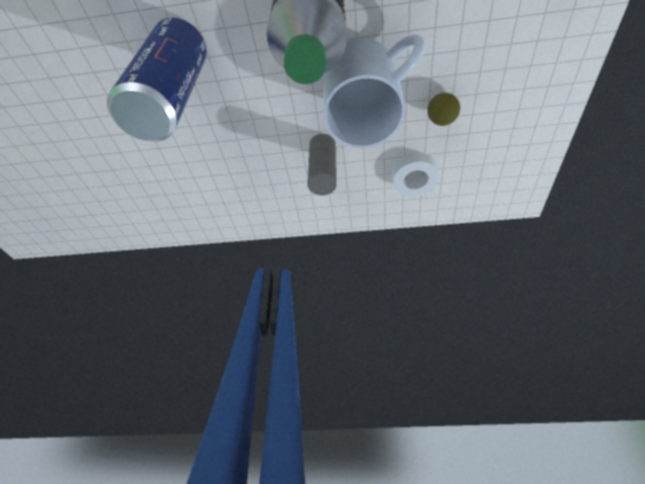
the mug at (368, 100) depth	0.442 m.
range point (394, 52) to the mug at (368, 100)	0.067 m.
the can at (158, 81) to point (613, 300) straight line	2.735 m.
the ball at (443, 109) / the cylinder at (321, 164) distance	0.143 m.
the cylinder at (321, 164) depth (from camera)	0.441 m.
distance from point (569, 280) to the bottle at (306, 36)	2.336 m.
